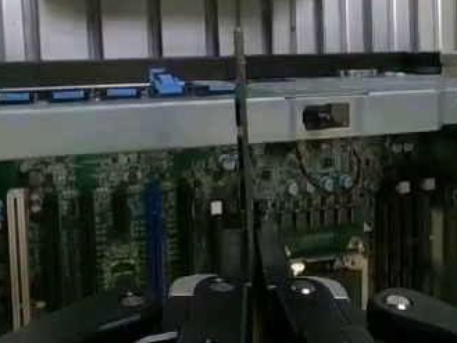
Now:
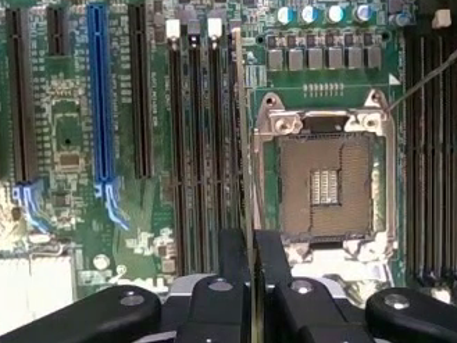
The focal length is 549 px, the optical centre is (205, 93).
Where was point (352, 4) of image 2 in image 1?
[339, 174]
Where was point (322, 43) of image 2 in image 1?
[318, 204]
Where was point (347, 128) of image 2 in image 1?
[335, 267]
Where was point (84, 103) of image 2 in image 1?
[138, 263]
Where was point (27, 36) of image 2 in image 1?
[92, 212]
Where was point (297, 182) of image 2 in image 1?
hidden
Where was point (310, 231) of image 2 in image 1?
out of view
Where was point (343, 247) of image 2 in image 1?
out of view
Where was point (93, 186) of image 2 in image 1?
hidden
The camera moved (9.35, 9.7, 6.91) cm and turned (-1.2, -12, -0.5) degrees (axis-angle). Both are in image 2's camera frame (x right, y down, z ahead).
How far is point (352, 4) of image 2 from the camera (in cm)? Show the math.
In image 1: (339, 174)
Lens distortion: small
Without the rotation = (339, 174) rotated by (1.2, 12, 0.5) degrees = (468, 170)
Disparity in y = 170 - 4 = 166 px
Pixels from centre = 170 - 93 = 77 px
Depth = (focal length * move down - pixels from centre * move ahead) / disparity = (549 * 9.7 - 77 * 6.91) / 166 = (5325.3 - 532.07) / 166 = 4793.23 / 166 = 28.9 cm
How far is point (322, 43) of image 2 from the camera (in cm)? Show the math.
In image 1: (318, 204)
Lens distortion: small
Without the rotation = (318, 204) rotated by (1.2, 12, 0.5) degrees = (443, 201)
Disparity in y = 201 - 43 = 158 px
Pixels from centre = 201 - 93 = 108 px
Depth = (focal length * move down - pixels from centre * move ahead) / disparity = (549 * 9.7 - 108 * 6.91) / 158 = (5325.3 - 746.28) / 158 = 4579.02 / 158 = 29.0 cm
